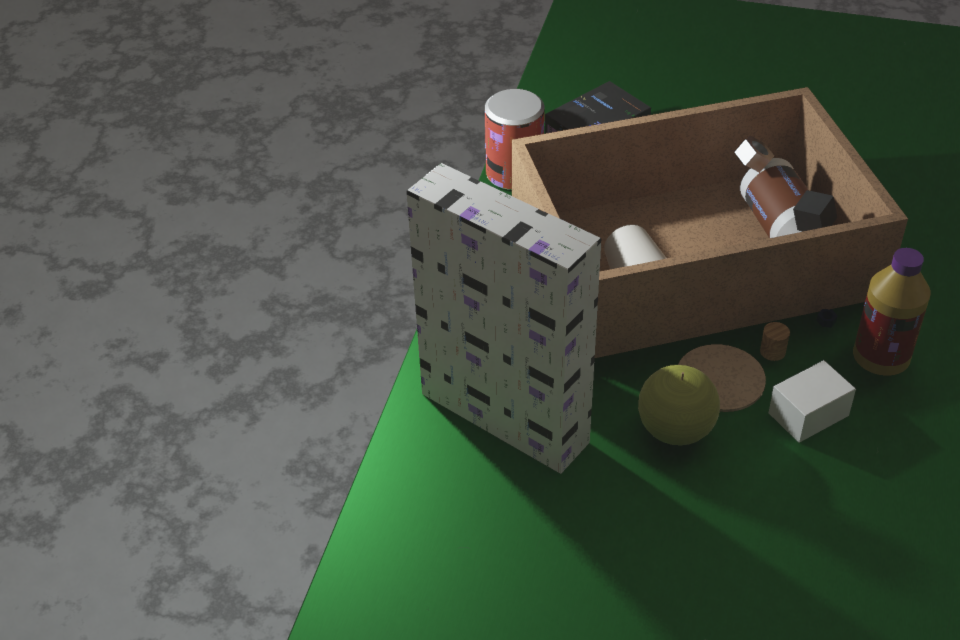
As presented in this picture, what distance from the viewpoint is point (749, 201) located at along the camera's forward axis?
5.324ft

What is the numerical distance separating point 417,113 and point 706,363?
2.02 meters

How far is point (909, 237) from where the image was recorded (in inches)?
63.88

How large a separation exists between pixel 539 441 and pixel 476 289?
18.8cm

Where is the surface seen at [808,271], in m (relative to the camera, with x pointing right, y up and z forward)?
(0.366, 0.054, 1.482)

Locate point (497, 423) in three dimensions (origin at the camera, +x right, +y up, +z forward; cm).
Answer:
(1.8, -10.8, 139.4)

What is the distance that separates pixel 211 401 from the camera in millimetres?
2690

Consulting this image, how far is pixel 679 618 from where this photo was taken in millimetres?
1249

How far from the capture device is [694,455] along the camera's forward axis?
1388 mm

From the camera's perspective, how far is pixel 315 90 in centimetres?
345.2

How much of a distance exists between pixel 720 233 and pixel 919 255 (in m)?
0.30

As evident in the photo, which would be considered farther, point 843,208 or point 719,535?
point 843,208

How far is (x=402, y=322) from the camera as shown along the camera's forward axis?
2.84 metres

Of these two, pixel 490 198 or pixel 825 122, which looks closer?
pixel 490 198

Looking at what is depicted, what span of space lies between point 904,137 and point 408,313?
1328 millimetres

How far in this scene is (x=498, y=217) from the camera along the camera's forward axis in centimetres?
122.3

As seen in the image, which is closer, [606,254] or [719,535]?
[719,535]
